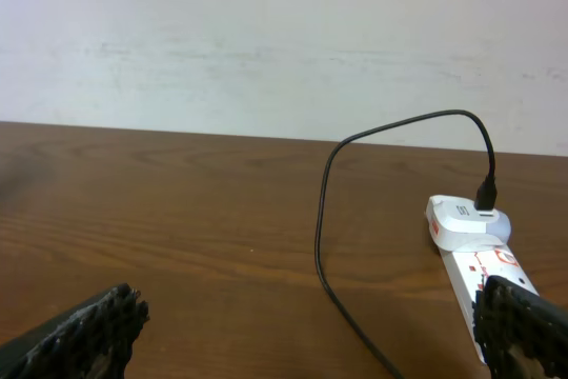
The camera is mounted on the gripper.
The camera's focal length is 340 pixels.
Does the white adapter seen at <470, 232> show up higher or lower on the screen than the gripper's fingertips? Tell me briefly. In the image, the white adapter seen at <470, 232> appears higher than the gripper's fingertips.
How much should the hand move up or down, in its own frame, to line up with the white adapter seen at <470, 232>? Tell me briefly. Go 4.1 in down.
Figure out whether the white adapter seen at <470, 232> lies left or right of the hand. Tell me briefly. I'm going with right.
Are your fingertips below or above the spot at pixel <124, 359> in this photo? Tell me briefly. In the photo, the fingertips are above the spot at pixel <124, 359>.
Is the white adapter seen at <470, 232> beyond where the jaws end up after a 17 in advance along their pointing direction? nope
